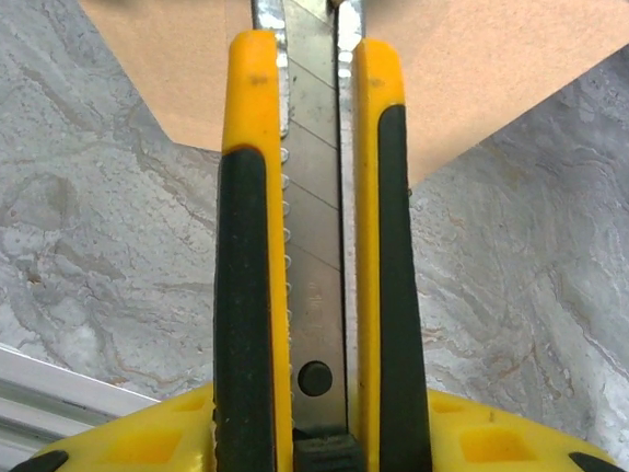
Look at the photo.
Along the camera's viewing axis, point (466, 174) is 25.7 cm out.
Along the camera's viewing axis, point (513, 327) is 25.2 cm out.
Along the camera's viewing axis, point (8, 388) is 20.3 cm out.
